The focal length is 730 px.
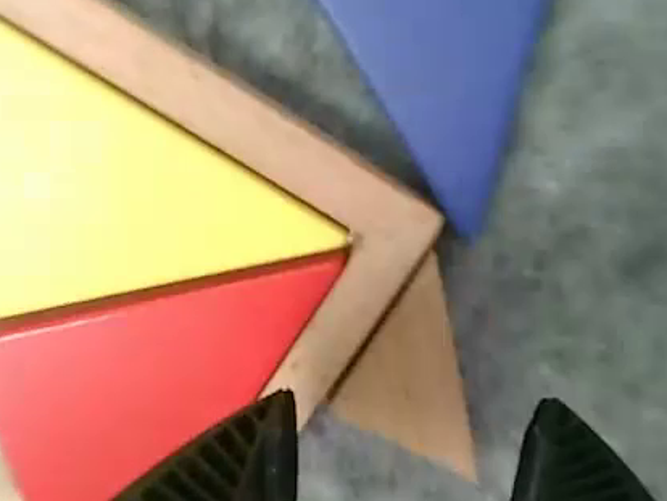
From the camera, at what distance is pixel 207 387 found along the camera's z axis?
0.422ft

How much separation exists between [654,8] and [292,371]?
0.084m

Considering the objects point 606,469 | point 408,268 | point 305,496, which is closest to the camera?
point 606,469

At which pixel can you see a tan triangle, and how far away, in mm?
[406, 372], 134 mm

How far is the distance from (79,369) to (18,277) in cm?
1.9

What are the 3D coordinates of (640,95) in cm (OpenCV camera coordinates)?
(5.1, -2.6, 12.4)

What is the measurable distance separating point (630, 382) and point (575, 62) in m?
0.061

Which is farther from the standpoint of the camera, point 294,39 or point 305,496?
point 305,496

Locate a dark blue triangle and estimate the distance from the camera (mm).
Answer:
(439, 36), 113 mm

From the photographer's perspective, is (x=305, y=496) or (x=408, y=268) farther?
(x=305, y=496)

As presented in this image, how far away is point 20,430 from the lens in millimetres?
131

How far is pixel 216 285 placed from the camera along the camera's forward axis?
0.123 metres

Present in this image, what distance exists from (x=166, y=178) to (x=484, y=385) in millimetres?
71

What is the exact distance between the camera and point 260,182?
119mm

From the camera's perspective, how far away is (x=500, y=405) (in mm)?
141

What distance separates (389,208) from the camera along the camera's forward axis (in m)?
0.120

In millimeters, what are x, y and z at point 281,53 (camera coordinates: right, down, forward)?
(-9, -32, 122)

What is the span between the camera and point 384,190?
4.68 inches

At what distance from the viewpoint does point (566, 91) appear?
0.407ft
